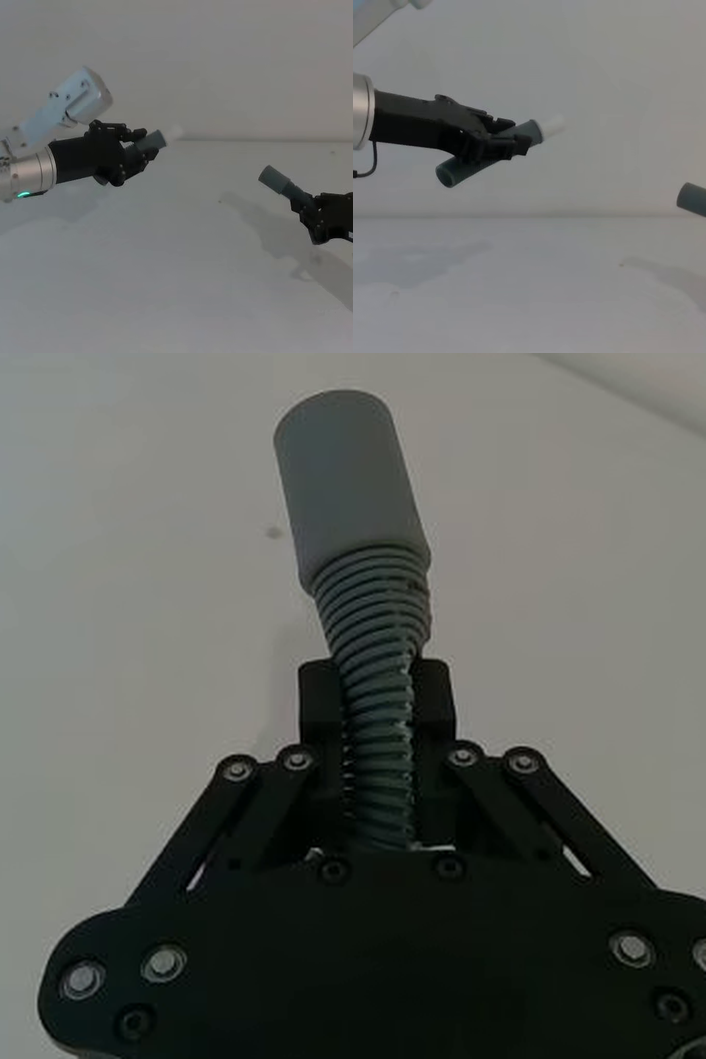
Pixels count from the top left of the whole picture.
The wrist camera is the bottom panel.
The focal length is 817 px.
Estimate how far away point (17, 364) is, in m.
0.340
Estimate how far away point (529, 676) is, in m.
0.249
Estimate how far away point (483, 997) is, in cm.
9.5
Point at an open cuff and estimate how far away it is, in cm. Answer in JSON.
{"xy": [344, 488], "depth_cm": 16.8}
